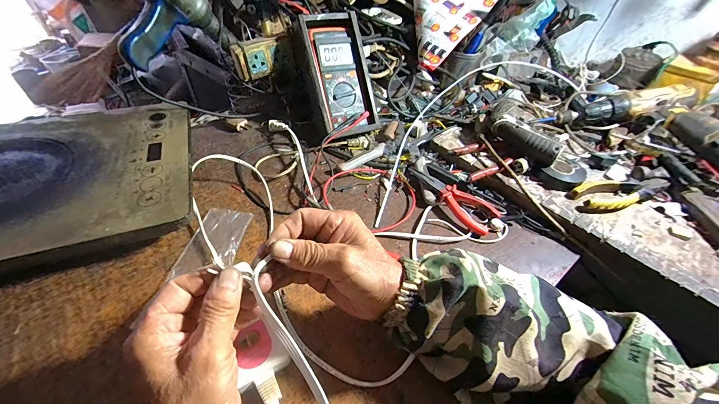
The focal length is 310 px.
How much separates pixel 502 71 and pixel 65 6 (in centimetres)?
244.7

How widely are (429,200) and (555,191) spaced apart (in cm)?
19.7

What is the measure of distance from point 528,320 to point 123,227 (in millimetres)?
412

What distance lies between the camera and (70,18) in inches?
70.74

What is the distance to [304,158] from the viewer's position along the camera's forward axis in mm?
511

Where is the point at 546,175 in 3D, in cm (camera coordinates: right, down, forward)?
(29.0, -4.2, 47.4)

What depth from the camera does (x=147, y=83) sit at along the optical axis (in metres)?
1.539

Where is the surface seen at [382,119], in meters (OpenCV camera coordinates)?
(0.046, -0.170, 0.627)

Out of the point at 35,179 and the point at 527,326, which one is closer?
the point at 527,326

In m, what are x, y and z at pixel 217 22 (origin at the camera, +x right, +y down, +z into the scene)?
(-0.233, -0.295, 0.500)

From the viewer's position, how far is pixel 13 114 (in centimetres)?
185.1

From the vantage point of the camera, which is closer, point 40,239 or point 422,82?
point 40,239

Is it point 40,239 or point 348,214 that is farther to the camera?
point 40,239

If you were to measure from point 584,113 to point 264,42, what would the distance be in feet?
1.960

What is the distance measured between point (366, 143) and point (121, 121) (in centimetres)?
38.0

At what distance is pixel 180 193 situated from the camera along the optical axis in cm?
36.3

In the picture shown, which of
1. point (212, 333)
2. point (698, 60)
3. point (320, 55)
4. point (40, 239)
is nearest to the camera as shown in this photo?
point (212, 333)

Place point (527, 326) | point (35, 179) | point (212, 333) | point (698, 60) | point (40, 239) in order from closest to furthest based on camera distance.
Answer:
point (212, 333) → point (527, 326) → point (40, 239) → point (35, 179) → point (698, 60)

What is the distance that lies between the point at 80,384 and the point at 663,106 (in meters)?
0.914

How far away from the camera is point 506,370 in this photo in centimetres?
25.8

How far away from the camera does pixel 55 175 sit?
14.69 inches

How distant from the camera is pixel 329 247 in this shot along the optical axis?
25.5 cm

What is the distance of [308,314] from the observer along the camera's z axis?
0.337 meters
